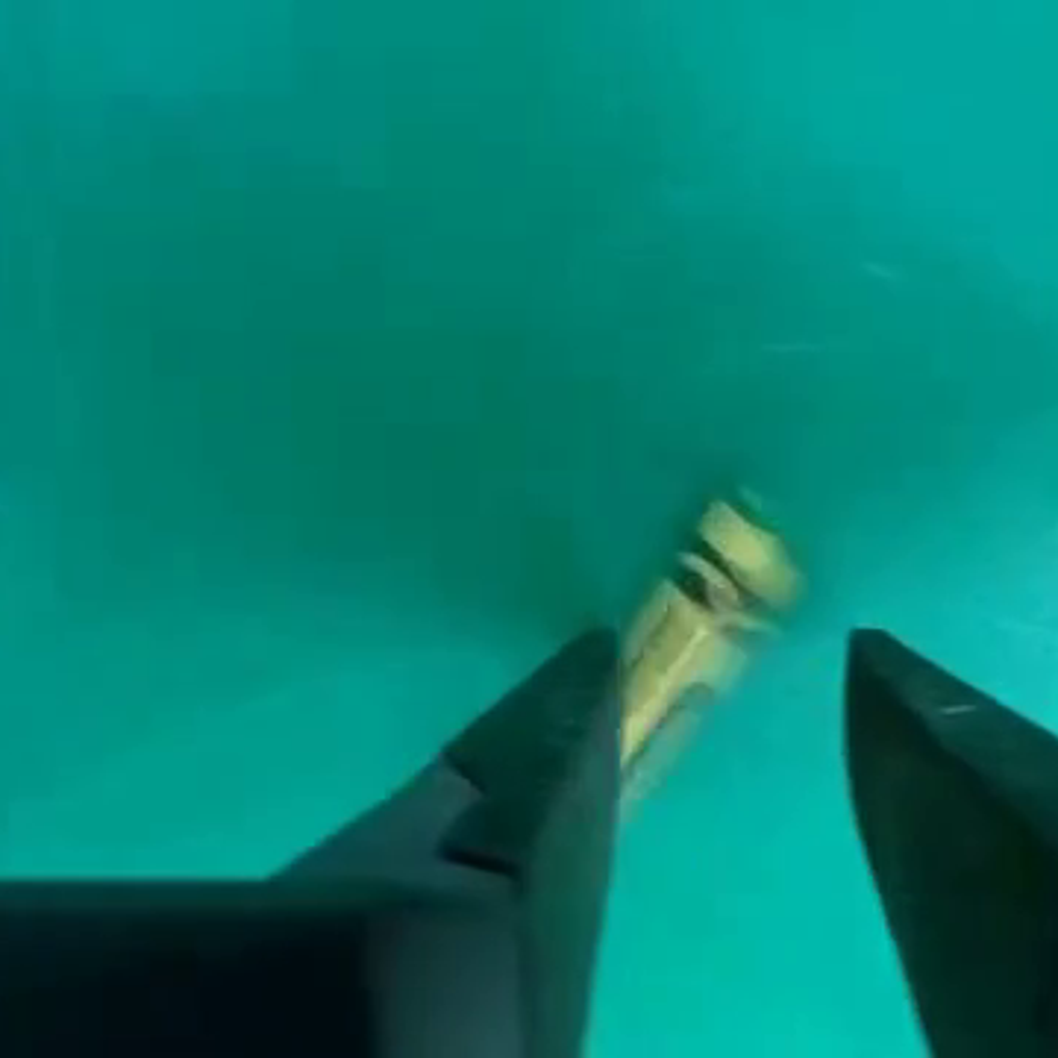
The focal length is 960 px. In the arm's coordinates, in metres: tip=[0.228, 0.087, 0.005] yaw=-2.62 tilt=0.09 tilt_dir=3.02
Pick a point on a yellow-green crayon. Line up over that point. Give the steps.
Yellow-green crayon: at (703, 601)
Going straight down, the gripper lands at: (741, 634)
Gap right in the image ≈ -0.005 m
Gap up in the image ≈ 0.005 m
Image right, in the arm's axes = (cos(yaw), sin(yaw)) = (cos(-2.62), sin(-2.62)) = (-0.867, -0.498)
Image up, in the arm's axes = (-sin(yaw), cos(yaw)) = (0.498, -0.867)
Move = gap right × image right + gap up × image up = -0.005 × (-0.867, -0.498) + 0.005 × (0.498, -0.867) = (0.007, -0.002) m
Target = tip + move = (0.228, 0.087) + (0.007, -0.002) = (0.235, 0.085) m
Length of the move = √(0.007² + (-0.002)²) = 0.007 m
Lined up before the move (within 0.02 m)? 0.007 < 0.02, so yes
